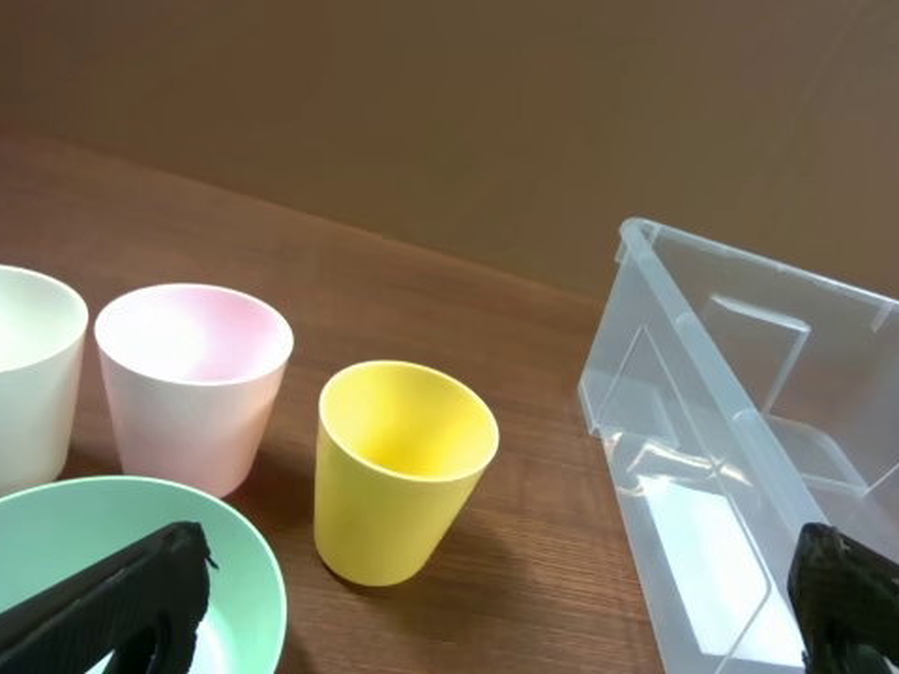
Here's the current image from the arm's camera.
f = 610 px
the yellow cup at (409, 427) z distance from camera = 300 mm
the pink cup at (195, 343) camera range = 295 mm
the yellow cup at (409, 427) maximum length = 98 mm
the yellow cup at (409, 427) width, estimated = 64 mm
